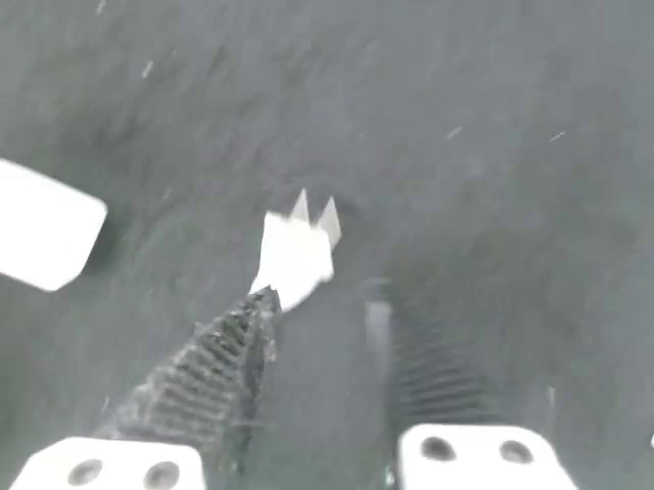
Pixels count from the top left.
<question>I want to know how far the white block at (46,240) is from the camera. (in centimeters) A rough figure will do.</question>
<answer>Looks like 16 cm.</answer>
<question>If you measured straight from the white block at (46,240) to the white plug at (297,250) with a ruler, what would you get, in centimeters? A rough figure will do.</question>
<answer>approx 9 cm</answer>
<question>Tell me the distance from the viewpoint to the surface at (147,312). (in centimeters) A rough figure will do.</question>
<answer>Approximately 18 cm.</answer>
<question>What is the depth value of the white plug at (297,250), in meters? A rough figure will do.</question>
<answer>It's 0.19 m away.</answer>
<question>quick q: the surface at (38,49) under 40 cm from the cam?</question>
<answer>yes</answer>
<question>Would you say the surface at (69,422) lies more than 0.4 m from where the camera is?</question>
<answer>no</answer>
